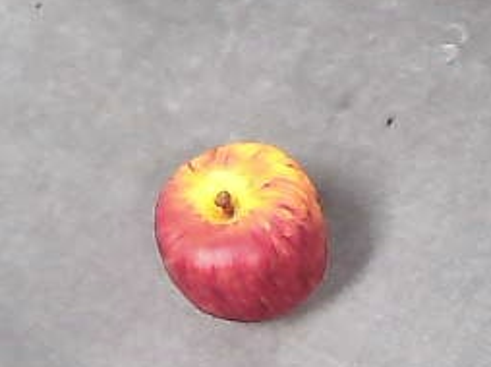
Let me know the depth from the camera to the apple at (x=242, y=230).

33.6 centimeters or so.

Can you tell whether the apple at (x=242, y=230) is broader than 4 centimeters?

Yes.

